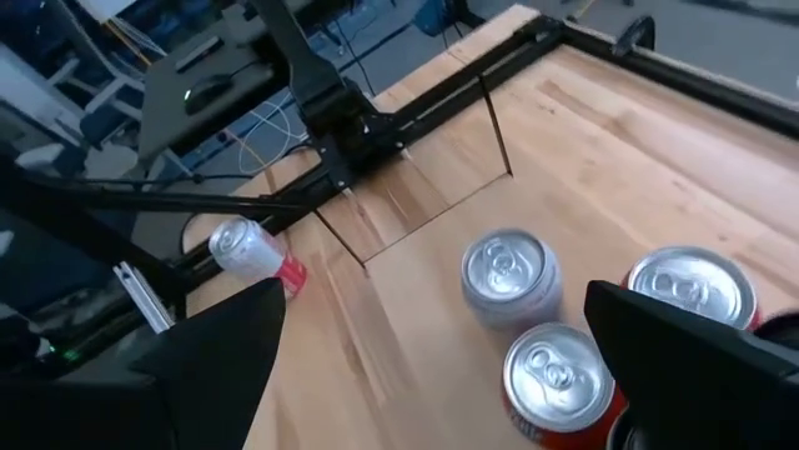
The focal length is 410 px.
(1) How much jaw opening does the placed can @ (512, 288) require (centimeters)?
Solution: 6.4 cm
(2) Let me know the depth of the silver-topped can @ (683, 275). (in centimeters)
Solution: 21.3 cm
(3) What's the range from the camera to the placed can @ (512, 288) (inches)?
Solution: 9.9 in
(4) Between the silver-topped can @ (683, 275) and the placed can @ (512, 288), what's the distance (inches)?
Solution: 3.6 in
